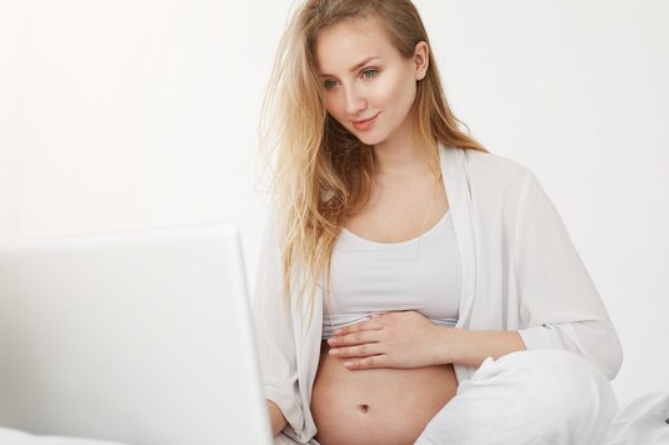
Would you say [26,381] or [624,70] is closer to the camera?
[26,381]

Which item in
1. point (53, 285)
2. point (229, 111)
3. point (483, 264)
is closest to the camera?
point (53, 285)

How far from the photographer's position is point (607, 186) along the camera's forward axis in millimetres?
3324

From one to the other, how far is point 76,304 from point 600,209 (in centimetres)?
253

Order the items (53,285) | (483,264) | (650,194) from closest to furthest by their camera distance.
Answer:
(53,285)
(483,264)
(650,194)

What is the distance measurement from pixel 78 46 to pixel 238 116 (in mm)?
944

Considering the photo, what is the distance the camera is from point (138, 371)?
1105mm

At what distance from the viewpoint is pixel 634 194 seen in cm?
329

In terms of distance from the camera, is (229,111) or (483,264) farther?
(229,111)

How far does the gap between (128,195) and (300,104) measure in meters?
2.41

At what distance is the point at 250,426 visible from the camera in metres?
1.03

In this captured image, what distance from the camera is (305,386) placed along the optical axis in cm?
180

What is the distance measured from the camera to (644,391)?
10.7ft

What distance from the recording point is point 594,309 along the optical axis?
175 centimetres

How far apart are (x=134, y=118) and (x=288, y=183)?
238 centimetres

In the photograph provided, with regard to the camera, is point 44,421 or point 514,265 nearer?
point 44,421

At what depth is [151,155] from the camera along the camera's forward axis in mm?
4089

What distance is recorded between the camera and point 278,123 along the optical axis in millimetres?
2009

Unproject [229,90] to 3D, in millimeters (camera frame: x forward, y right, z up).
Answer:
(3958, -453, 569)

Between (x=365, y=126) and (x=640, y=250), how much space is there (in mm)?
1796

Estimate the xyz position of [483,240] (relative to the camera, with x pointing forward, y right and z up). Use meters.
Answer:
(1.81, 0.29, -0.04)

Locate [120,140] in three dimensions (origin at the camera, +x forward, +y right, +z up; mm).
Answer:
(4164, -972, 372)

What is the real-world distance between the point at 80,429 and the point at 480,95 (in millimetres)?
2532
